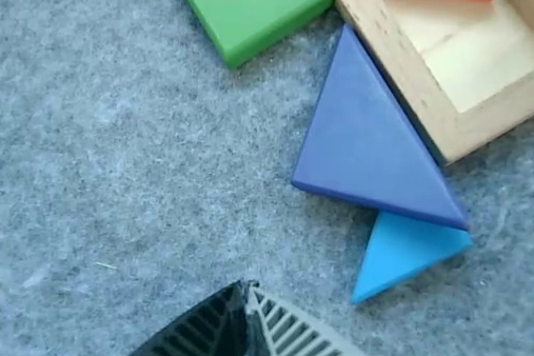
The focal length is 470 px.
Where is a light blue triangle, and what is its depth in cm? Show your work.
Position in the image: (406, 244)
Edges: (382, 212), (413, 274)
Size in pixels = sqrt((413 - 382)^2 + (274 - 212)^2) = 69 px
Real size ≈ 1.8 cm
Depth = focal length * real size / size in pixels = 470 * 1.8 / 69 = 12.3 cm
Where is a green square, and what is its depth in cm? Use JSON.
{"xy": [246, 11], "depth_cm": 13.4}
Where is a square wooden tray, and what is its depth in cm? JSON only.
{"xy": [474, 72], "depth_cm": 12.9}
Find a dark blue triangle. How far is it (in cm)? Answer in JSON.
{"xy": [363, 155], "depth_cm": 12.1}
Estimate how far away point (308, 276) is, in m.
0.134
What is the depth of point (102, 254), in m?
0.144
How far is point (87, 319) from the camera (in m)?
0.143
